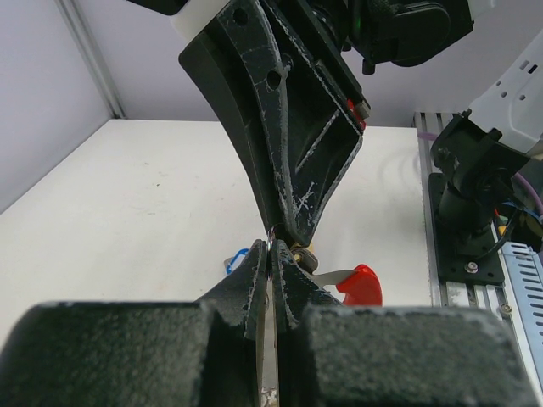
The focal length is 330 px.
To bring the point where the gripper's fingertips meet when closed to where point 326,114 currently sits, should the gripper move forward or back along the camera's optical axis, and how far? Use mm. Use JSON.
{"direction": "forward", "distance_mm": 36}

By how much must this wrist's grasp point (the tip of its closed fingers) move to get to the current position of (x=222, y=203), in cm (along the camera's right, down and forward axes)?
(-7.9, -2.4, 38.7)

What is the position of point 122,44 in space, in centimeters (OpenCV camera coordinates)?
(-33.2, -36.1, 73.3)

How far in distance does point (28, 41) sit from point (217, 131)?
394mm

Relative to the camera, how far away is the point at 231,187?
0.562 metres

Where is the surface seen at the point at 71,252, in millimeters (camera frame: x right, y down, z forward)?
(-301, 68, 495)

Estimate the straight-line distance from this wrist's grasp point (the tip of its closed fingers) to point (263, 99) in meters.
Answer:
0.073

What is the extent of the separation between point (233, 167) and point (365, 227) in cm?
26.3

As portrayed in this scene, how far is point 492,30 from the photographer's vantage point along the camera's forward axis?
0.549 m

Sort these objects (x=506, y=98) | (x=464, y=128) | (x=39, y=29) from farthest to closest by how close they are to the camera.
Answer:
(x=39, y=29), (x=464, y=128), (x=506, y=98)

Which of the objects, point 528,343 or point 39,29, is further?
point 39,29

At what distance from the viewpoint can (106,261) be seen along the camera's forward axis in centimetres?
47.3

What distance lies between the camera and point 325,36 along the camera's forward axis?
0.179 meters

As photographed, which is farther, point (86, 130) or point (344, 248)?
point (86, 130)

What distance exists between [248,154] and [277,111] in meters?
0.027

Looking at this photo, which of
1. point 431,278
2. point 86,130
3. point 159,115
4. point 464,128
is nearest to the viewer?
point 464,128

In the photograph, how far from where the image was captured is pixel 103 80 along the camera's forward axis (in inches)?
31.32

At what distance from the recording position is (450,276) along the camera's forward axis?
390 mm

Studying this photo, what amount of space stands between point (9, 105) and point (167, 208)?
1.222ft

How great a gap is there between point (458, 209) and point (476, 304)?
4.45 inches

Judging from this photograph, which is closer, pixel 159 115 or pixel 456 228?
pixel 456 228

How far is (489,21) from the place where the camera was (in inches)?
21.35

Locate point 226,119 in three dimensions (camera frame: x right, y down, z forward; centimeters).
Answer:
(-2.5, -4.8, 18.3)

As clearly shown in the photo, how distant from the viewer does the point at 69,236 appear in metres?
0.520

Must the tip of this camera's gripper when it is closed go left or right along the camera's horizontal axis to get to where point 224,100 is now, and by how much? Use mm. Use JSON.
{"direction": "left", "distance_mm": 26}

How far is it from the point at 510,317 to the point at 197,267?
0.371 m

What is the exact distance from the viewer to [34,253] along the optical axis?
503 mm
